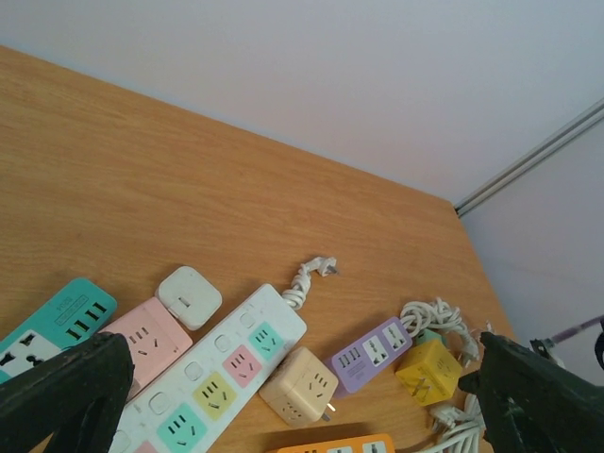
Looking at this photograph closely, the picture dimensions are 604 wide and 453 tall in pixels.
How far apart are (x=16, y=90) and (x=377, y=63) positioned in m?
0.511

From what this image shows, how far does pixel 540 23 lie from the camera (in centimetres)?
58.4

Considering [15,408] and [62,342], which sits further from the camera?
[62,342]

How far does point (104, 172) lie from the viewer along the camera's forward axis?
46.0 centimetres

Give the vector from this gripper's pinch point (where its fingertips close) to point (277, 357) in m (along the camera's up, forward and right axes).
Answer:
(-0.116, 0.318, -0.024)

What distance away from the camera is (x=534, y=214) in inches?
32.95

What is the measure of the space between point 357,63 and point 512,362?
0.592m

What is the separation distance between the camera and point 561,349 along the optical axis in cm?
70.3

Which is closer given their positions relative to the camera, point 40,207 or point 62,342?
point 62,342

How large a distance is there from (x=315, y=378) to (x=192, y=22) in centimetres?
48.2

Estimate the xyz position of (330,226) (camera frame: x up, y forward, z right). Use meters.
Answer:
(-0.004, 0.641, 0.055)

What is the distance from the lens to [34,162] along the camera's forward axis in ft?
1.372

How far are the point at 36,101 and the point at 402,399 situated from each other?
0.625 meters

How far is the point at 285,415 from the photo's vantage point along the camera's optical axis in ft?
1.297

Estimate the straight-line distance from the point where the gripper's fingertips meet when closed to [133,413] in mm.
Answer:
287

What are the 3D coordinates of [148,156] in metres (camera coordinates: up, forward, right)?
(0.094, 0.511, -0.209)

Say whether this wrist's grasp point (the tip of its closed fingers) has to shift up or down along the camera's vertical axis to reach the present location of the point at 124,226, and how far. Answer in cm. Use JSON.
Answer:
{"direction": "up", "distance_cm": 3.1}

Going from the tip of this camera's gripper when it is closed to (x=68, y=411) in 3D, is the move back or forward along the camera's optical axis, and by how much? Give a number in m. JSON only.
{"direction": "back", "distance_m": 0.023}

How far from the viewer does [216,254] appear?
1.585ft

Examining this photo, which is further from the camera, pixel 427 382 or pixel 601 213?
pixel 601 213

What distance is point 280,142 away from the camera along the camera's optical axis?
70.3 cm

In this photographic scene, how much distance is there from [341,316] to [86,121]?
44.2cm

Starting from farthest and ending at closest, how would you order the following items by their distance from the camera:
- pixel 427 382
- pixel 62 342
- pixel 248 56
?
pixel 248 56 → pixel 427 382 → pixel 62 342

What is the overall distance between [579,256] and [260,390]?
716mm

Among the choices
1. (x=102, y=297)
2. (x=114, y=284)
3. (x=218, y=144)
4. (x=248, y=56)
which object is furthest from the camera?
(x=218, y=144)

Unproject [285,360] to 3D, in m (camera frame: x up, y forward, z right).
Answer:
(-0.155, 0.419, -0.015)

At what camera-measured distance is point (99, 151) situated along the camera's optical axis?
1.554 ft
